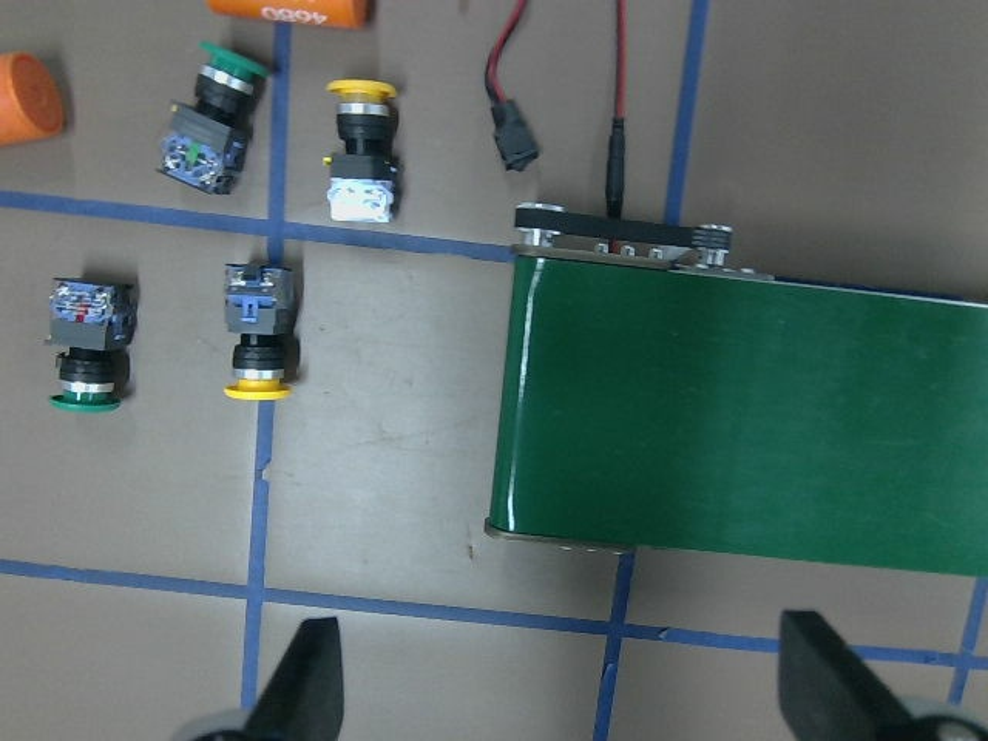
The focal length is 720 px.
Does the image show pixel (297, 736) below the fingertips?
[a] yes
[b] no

a

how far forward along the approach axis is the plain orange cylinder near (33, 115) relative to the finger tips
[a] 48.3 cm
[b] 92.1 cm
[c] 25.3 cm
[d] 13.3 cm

c

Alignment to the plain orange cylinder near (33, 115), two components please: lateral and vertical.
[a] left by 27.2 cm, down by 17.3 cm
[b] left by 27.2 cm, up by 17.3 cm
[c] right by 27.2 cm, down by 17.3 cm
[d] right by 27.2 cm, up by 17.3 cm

b

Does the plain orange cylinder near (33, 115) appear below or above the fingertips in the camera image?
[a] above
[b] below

a

